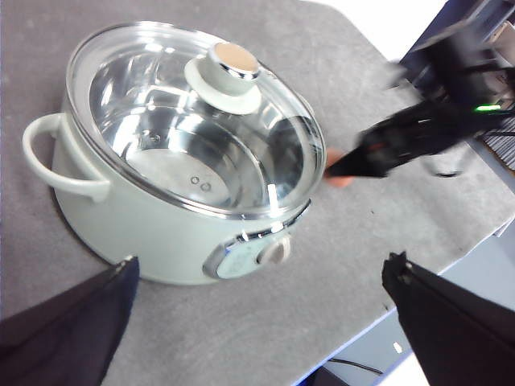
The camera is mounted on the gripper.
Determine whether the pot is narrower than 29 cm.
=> yes
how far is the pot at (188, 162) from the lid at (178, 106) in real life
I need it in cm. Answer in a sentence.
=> The actual distance between the lid at (178, 106) and the pot at (188, 162) is close to 7.5 cm.
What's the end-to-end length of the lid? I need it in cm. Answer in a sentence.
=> The span of the lid along its longest direction is 23.6 cm.
